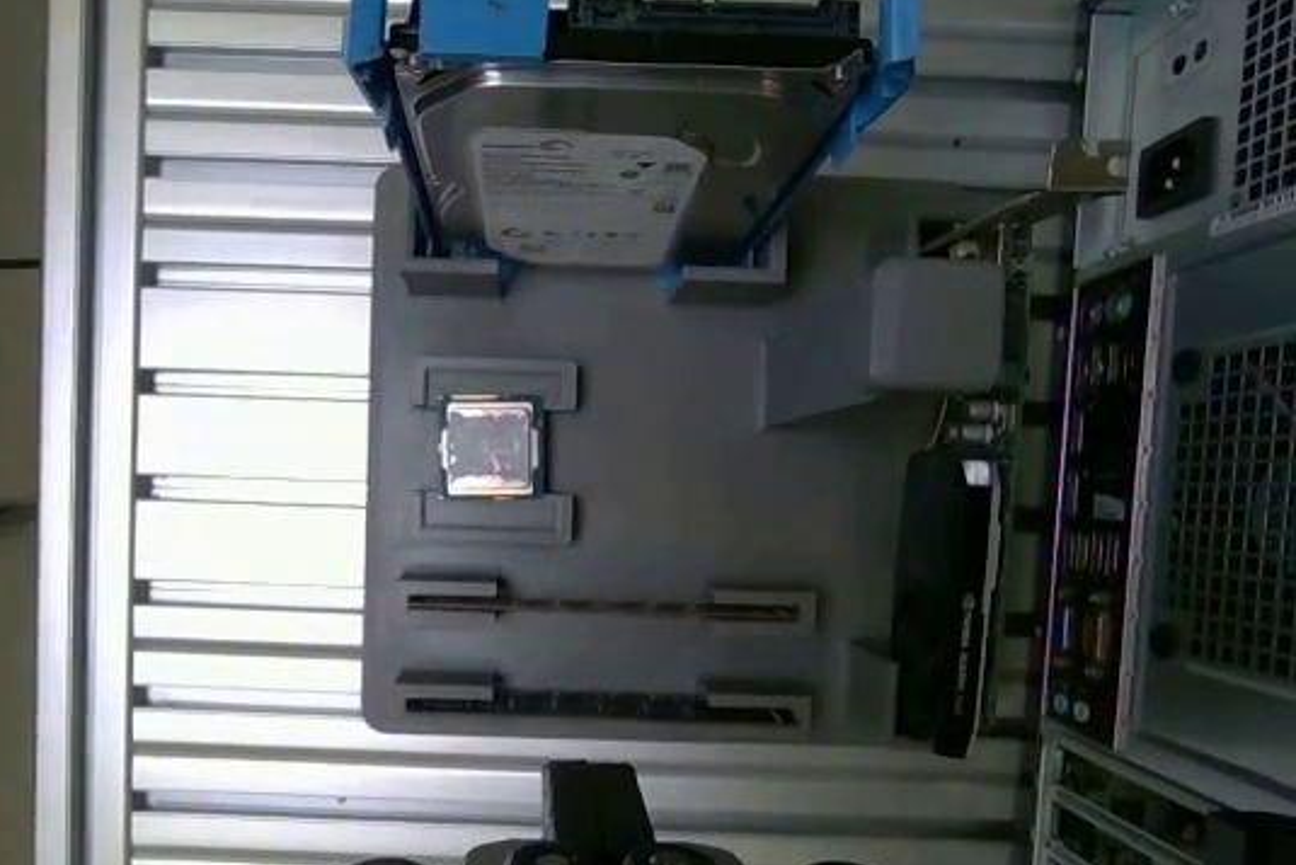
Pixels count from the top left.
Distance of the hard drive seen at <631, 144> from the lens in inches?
9.0 in.
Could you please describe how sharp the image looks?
Slightly blurry and soft
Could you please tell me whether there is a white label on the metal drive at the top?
Yes, there is
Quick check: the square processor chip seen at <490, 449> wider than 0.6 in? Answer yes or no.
Yes.
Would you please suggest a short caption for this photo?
Computer parts arranged on a gray tray
